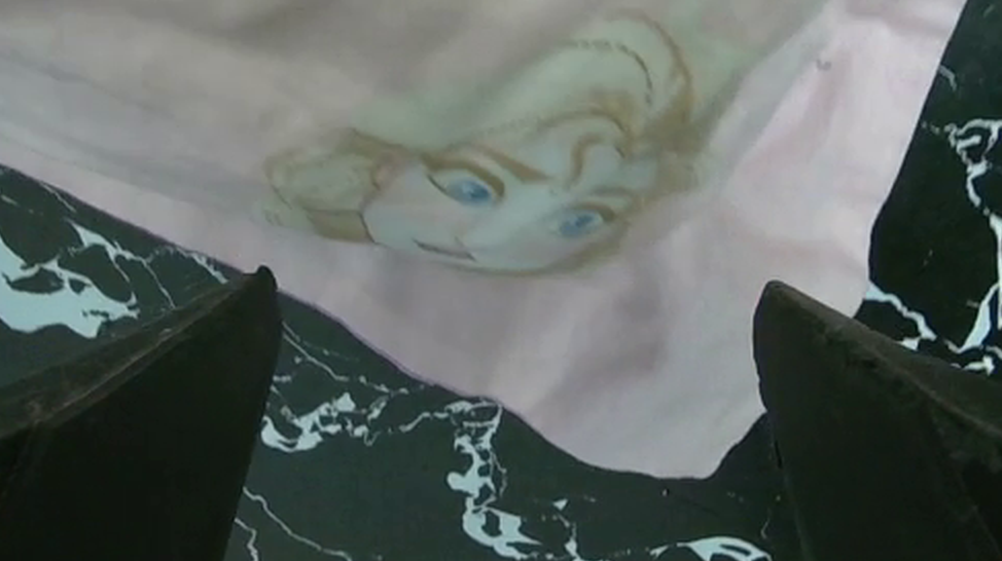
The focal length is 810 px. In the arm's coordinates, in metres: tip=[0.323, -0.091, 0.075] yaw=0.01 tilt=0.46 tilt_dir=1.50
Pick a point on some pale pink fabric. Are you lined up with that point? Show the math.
Pale pink fabric: at (622, 356)
Spot straight below the gripper: (507, 180)
Gap right in the image ~ 0.031 m
Gap up in the image ~ -0.054 m
Image right, in the arm's axes = (cos(yaw), sin(yaw)) = (cos(0.01), sin(0.01)) = (1.000, 0.010)
Image up, in the arm's axes = (-sin(yaw), cos(yaw)) = (-0.010, 1.000)
Move = gap right * image right + gap up * image up = 0.031 * (1.000, 0.010) + (-0.054) * (-0.010, 1.000) = (0.032, -0.054) m
New position = tip + move = (0.323, -0.091) + (0.032, -0.054) = (0.355, -0.145) m
Length of the move = sqrt(0.032**2 + (-0.054)**2) = 0.063 m
Lined up (within 0.02 m)? 0.063 >= 0.02, so no
